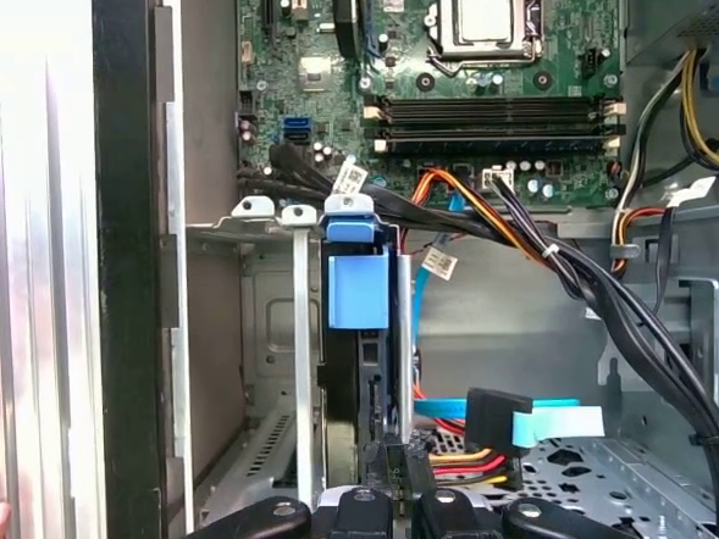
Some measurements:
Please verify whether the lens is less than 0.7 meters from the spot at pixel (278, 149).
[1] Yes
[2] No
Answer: 1
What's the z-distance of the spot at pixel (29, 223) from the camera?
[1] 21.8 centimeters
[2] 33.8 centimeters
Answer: 2
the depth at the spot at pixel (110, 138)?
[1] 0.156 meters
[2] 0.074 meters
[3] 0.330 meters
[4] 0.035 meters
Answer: 1
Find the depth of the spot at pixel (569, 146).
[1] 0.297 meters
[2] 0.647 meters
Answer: 1
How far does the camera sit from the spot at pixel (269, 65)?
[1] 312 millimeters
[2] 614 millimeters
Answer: 1
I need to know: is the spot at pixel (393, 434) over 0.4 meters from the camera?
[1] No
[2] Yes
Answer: 1
